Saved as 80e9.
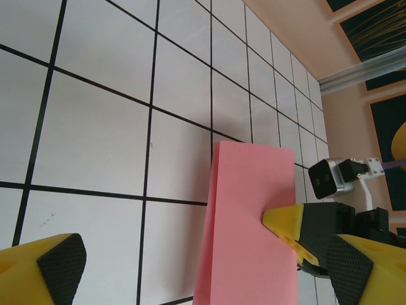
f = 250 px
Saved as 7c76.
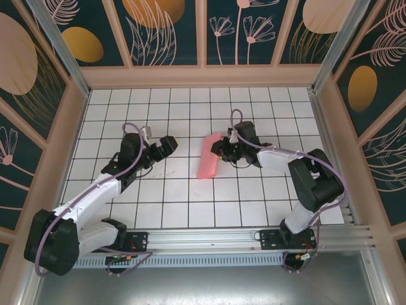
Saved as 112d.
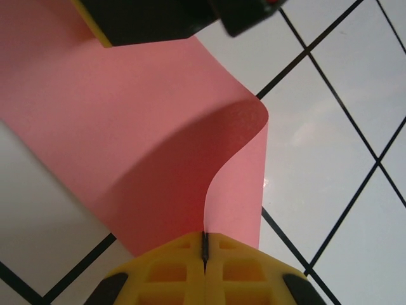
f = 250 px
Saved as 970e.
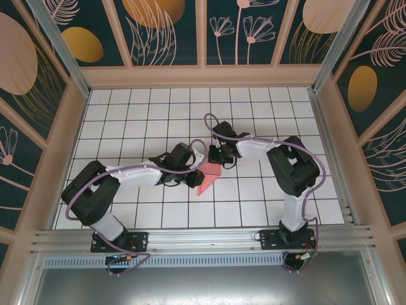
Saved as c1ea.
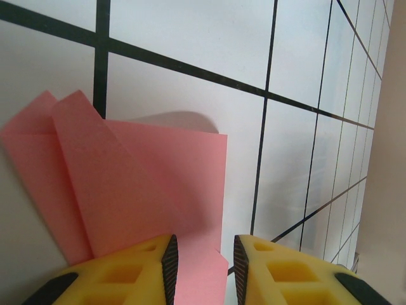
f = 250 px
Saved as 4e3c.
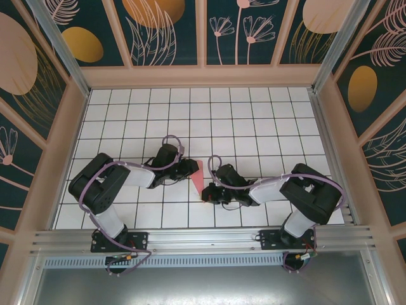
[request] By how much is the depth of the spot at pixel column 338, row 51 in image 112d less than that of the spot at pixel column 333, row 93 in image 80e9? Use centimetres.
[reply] 62.6 centimeters
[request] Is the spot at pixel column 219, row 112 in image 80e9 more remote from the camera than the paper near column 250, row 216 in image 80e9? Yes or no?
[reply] yes
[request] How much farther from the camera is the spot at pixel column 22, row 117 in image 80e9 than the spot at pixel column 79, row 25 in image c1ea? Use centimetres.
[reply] 12.0 centimeters
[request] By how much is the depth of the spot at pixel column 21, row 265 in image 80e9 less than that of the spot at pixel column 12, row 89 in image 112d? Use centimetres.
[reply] 3.3 centimeters
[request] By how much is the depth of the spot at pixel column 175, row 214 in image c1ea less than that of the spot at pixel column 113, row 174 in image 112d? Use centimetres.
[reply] 2.1 centimeters
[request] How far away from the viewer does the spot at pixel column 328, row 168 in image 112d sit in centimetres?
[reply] about 16.7 centimeters
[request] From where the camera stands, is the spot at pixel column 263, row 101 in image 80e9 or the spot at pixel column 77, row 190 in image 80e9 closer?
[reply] the spot at pixel column 77, row 190 in image 80e9
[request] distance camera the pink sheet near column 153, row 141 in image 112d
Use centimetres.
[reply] about 11.9 centimeters
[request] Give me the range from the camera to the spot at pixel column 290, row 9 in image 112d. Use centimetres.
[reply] about 16.5 centimeters
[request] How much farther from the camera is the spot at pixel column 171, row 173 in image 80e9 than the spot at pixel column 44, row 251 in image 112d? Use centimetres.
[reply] 17.8 centimeters
